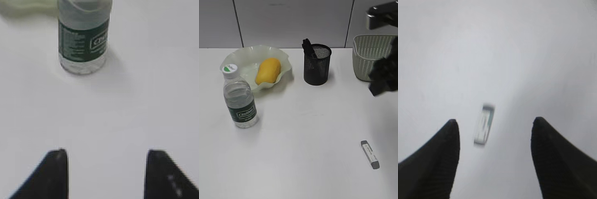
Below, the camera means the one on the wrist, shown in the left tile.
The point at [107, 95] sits 444 millimeters from the camera.
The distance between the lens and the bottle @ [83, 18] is 388 millimeters.
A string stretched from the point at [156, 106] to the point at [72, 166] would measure 121 millimeters.
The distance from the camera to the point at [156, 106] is 440 millimeters.
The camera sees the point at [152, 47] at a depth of 497 millimeters.
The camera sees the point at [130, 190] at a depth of 376 millimeters.
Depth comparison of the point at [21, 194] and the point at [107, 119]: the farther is the point at [107, 119].
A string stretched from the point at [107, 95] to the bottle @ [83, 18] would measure 98 millimeters.
